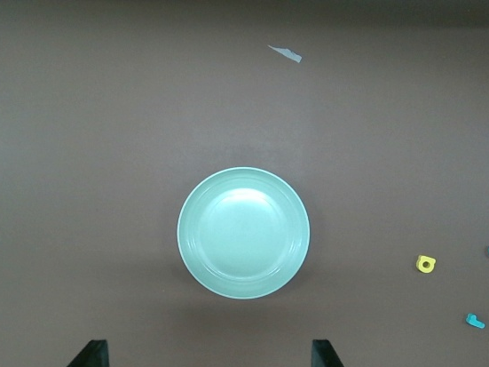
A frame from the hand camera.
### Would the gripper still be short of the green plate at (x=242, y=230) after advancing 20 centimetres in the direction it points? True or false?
true

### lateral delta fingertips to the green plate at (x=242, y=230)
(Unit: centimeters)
right: 2.5 centimetres

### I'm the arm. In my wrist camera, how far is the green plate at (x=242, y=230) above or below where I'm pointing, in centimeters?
up: 0.9 centimetres

